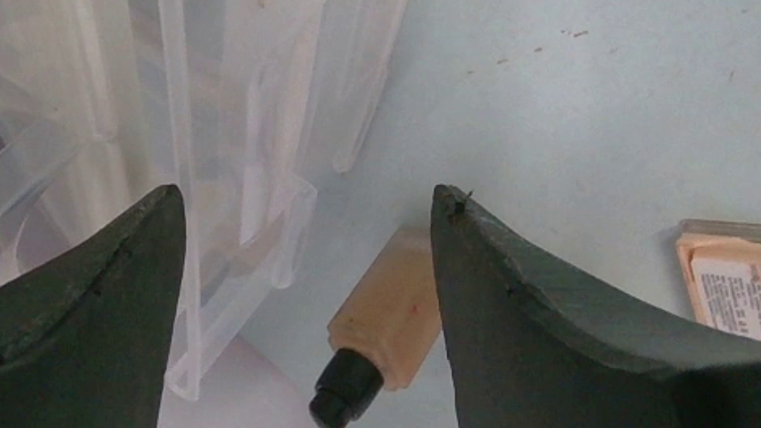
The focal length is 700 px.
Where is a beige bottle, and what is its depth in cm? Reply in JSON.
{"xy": [384, 325], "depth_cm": 29.3}
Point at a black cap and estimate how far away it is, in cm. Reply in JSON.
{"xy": [352, 378], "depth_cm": 28.5}
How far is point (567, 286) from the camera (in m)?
0.090
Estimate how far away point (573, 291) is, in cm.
8.8
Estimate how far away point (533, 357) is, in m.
0.079
